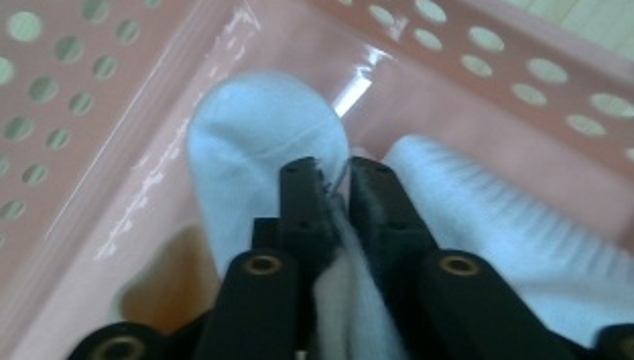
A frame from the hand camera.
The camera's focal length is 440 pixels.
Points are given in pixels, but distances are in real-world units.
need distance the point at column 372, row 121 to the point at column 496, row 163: Between the point at column 372, row 121 and the point at column 496, row 163, the distance is 0.040 meters.
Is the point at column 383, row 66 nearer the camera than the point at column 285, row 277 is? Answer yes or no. no
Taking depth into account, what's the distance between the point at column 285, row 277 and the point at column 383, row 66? A string stretched from the point at column 285, row 277 to the point at column 383, row 66 would measure 0.096 meters.
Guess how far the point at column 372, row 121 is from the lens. The depth of the point at column 372, row 121 is 0.144 meters.
